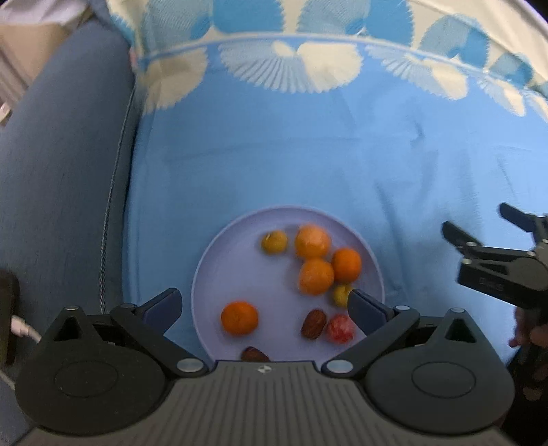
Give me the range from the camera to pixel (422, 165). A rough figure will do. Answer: From where the picture was taken, pixel (422, 165) is about 13 in away.
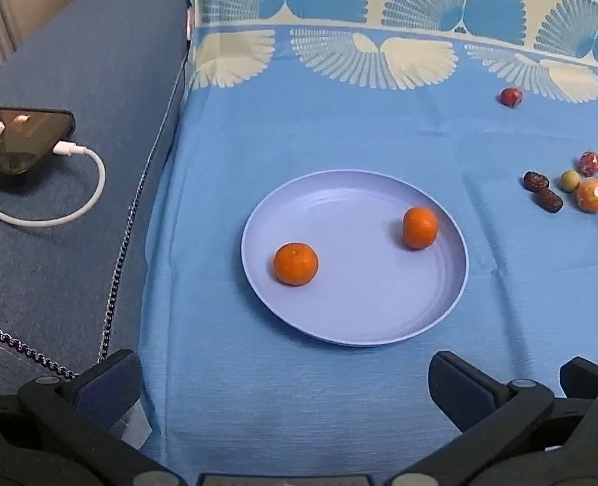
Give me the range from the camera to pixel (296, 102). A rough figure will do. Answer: From where the picture was taken, pixel (296, 102) is about 23 in away.
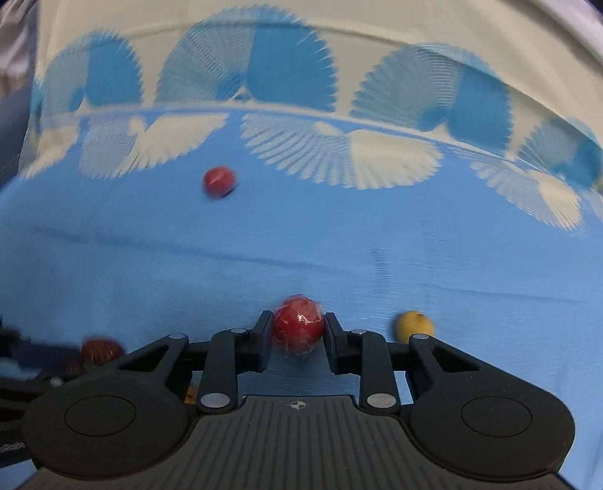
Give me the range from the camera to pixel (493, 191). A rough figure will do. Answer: From where the picture was taken, pixel (493, 191) is about 11 in away.
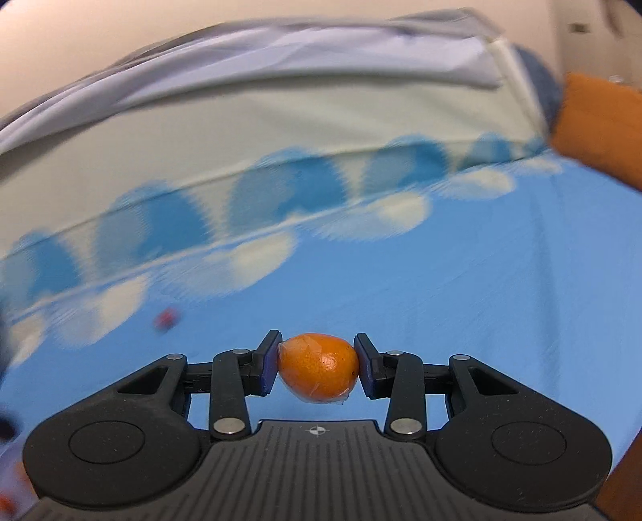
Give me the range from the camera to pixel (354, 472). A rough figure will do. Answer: From where the picture was taken, pixel (354, 472) is about 2 in away.
